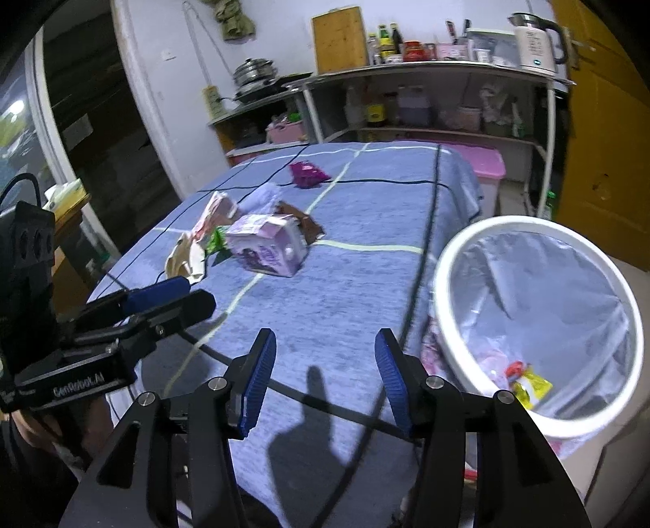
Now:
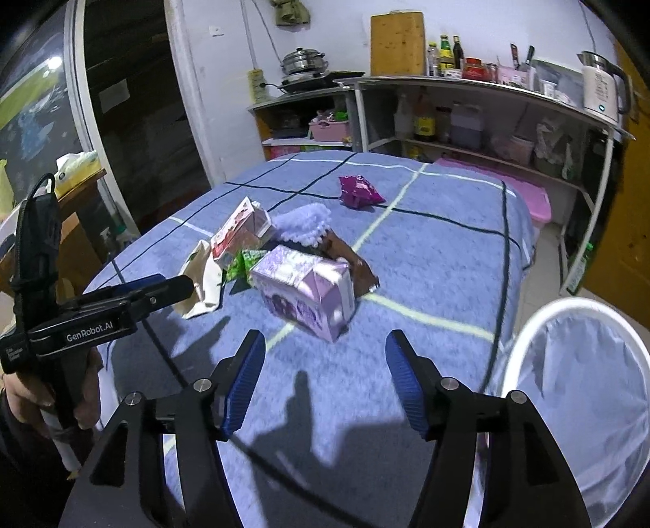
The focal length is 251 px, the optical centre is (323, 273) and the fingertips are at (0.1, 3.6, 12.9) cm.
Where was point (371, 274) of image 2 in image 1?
[318, 226]
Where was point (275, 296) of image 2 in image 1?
[244, 250]
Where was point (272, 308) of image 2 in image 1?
[245, 264]
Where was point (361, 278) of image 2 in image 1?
[309, 230]
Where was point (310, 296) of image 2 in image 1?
[266, 237]
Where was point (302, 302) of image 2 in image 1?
[263, 247]
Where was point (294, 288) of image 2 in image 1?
[255, 235]
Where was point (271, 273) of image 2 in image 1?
[238, 231]
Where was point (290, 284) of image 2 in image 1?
[252, 233]
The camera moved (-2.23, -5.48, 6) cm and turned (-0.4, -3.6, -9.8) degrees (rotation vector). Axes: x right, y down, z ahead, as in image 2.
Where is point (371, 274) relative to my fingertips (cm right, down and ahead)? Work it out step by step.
Same point in image 1: (318, 226)
Lens distortion: small
Corrected for the turn = (318, 226) rotated by (0.4, 3.6, 9.8) degrees = (342, 225)
Disparity in y = 225 - 274 = -49 px
Pixels from centre = 225 - 273 = -48 px
Depth = (focal length * move down - pixels from centre * move ahead) / disparity = (251 * (-5.48) - (-48) * 6) / (-49) = (-1375.48 - (-288)) / (-49) = -1087.48 / (-49) = 22.2 cm
Right of the camera: about 4.4 cm
Down from the camera: about 0.1 cm
Offset = (right, down, depth) - fingertips = (4.4, 0.1, 22.2) - (0.1, 3.6, 12.9) = (4.3, -3.5, 9.3) cm
Between the fingers? no
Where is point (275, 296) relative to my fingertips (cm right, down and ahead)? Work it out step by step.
Same point in image 1: (244, 250)
Lens distortion: small
Corrected for the turn = (244, 250) rotated by (0.4, 3.6, 9.8) degrees = (266, 237)
Disparity in y = 237 - 296 = -59 px
Pixels from centre = 237 - 273 = -36 px
Depth = (focal length * move down - pixels from centre * move ahead) / disparity = (251 * (-5.48) - (-36) * 6) / (-59) = (-1375.48 - (-216)) / (-59) = -1159.48 / (-59) = 19.7 cm
Right of the camera = (x - centre x) * depth / focal length = (275 - 323) * 19.7 / 251 = -3.8 cm
Down from the camera = (y - centre y) * depth / focal length = (296 - 273) * 19.7 / 251 = 1.8 cm
Offset = (right, down, depth) - fingertips = (-3.8, 1.8, 19.7) - (0.1, 3.6, 12.9) = (-3.9, -1.8, 6.8) cm
Between the fingers? no
